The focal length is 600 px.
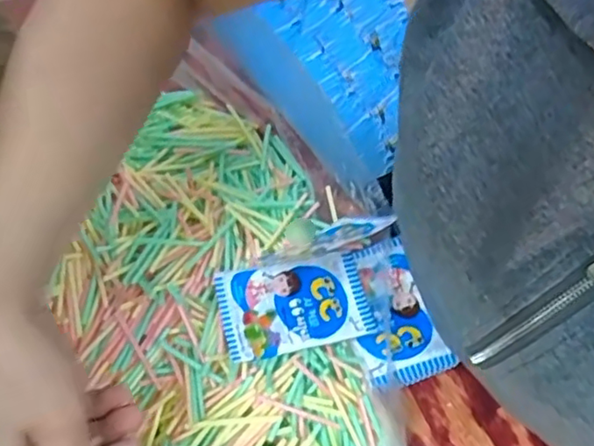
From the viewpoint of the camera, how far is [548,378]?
0.820 ft

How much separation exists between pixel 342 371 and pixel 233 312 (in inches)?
3.44

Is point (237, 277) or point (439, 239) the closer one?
point (439, 239)

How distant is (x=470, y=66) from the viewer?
23.8 centimetres

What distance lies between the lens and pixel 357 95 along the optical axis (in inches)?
36.24

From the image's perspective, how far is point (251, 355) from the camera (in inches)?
16.13

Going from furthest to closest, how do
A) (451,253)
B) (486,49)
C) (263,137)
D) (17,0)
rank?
(263,137)
(17,0)
(451,253)
(486,49)

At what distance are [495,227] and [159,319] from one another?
25.6 centimetres

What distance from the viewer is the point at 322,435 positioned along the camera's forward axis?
399mm

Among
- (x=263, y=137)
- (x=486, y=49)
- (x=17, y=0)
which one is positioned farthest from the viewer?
(x=263, y=137)

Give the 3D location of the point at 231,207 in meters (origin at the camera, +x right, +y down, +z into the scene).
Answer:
(-0.051, -0.012, 0.463)

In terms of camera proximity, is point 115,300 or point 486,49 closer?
point 486,49

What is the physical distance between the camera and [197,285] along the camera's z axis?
437mm

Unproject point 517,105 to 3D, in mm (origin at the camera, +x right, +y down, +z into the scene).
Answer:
(87, -46, 234)

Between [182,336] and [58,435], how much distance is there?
0.477 ft

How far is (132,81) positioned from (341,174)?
0.734ft

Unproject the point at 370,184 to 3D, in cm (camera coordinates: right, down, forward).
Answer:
(5.6, -3.0, 46.0)

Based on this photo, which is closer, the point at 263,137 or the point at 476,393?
the point at 476,393

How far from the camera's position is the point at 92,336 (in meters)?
0.417

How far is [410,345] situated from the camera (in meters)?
0.426

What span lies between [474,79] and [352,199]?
0.252m

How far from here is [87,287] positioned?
441 mm

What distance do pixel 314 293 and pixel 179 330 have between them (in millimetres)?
102
